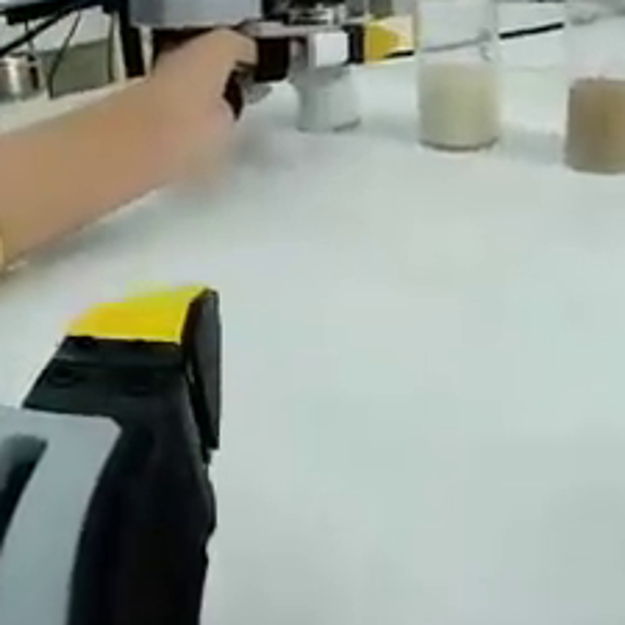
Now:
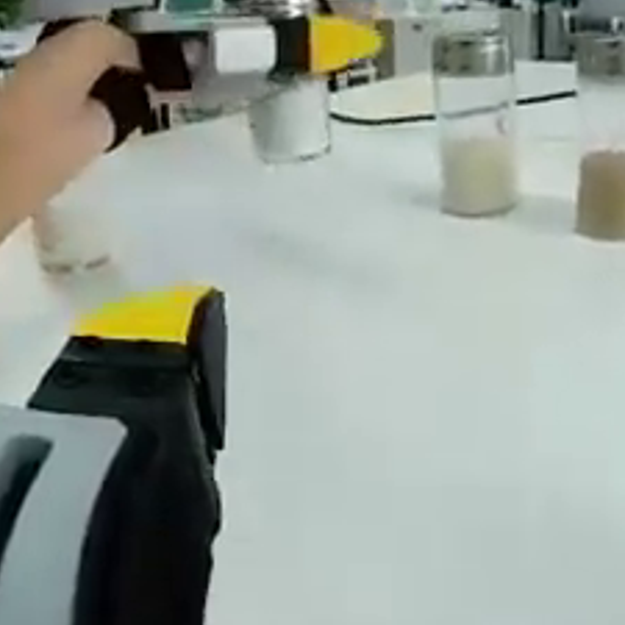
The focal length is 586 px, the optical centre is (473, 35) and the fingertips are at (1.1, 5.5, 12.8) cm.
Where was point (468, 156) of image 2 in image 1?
[448, 87]
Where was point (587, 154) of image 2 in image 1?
[575, 84]
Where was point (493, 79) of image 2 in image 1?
[471, 2]
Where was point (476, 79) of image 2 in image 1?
[453, 1]
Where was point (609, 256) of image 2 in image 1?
[601, 189]
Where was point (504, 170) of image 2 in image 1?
[486, 101]
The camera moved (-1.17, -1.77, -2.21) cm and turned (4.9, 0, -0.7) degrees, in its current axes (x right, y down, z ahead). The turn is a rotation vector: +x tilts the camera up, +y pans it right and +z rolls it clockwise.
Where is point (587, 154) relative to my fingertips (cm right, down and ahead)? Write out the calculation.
Match in image 1: (575, 84)
Lens distortion: too large to triangulate
Depth by eye ≈ 34.6 cm
Right of the camera ≈ 6.9 cm
Down from the camera ≈ 7.2 cm
From the fingertips = (right, down, depth) - fingertips = (6.9, 7.2, 34.6) - (1.1, 5.5, 12.8) = (5.8, 1.7, 21.8) cm
If I closed now, would that point be between the fingertips? no
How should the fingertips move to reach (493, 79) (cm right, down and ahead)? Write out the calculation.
Match in image 1: (471, 2)
Lens distortion: small
With the camera's turn undone = (471, 2) rotated by (-4.9, 0, 0.7) degrees = (471, 52)
Disparity in y = 52 - 79 = -27 px
Pixels from centre = 52 - 35 = 17 px
Depth = (focal length × move down - pixels from centre × move ahead) / disparity = (586 × (-1.77) - 17 × (-2.21)) / (-27) = (-1037.22 - (-37.57)) / (-27) = -999.65 / (-27) = 37.0 cm
Right of the camera = (x - centre x) × depth / focal length = (493 - 473) × 37.0 / 586 = 1.3 cm
Down from the camera = (y - centre y) × depth / focal length = (79 - 35) × 37.0 / 586 = 2.8 cm
From the fingertips = (right, down, depth) - fingertips = (1.3, 2.8, 37.0) - (1.1, 5.5, 12.8) = (0.2, -2.7, 24.2) cm
If I closed now, would that point be between the fingertips? no
